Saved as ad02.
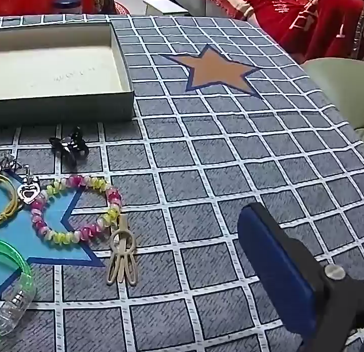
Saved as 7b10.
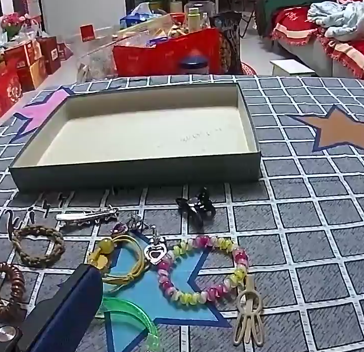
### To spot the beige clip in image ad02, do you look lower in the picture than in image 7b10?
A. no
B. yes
A

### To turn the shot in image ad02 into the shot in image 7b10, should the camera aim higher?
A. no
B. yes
B

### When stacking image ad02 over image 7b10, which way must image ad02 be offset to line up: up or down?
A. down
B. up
A

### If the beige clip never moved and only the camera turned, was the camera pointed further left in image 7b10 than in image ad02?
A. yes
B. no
A

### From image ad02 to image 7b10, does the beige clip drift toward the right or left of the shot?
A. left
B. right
B

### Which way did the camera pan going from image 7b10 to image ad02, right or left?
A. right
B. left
A

